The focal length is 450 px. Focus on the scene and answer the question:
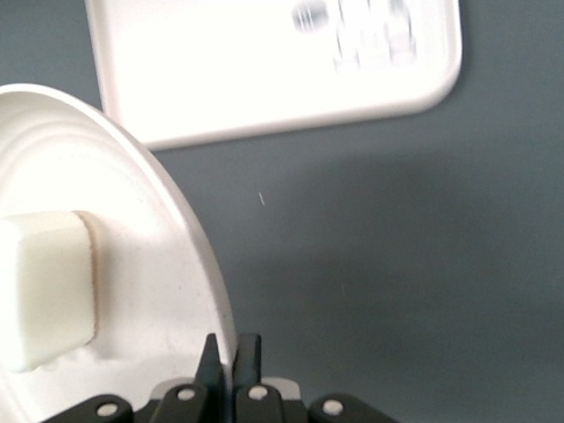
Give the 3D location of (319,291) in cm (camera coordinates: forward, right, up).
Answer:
(38.7, 3.2, -6.8)

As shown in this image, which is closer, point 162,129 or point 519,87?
point 519,87

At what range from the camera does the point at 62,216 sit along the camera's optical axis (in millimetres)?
178

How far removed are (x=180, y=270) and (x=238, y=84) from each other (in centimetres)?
24.3

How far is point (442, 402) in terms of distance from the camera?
0.367 metres

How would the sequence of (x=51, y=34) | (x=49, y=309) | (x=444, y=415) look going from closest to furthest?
(x=49, y=309)
(x=444, y=415)
(x=51, y=34)

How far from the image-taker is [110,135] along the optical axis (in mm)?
166

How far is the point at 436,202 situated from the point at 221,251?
188 mm

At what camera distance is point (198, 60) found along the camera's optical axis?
0.380 m

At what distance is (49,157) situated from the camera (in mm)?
182

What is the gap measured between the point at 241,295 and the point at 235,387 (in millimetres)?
287

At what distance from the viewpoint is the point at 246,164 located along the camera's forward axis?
0.389 metres

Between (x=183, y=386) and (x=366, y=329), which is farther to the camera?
(x=366, y=329)

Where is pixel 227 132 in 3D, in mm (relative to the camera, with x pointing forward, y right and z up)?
(383, -47, 68)

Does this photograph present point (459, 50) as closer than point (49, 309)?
No

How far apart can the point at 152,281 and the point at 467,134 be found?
0.253 meters

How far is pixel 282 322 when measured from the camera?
403 mm

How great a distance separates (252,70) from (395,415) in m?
0.310

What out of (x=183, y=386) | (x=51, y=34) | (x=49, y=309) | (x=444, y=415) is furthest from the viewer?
(x=51, y=34)

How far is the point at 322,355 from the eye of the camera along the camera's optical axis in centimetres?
39.6

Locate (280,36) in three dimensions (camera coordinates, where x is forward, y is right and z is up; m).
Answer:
(0.354, -0.002, 0.138)

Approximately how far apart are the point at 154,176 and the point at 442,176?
24.8 cm

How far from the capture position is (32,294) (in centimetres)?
16.9
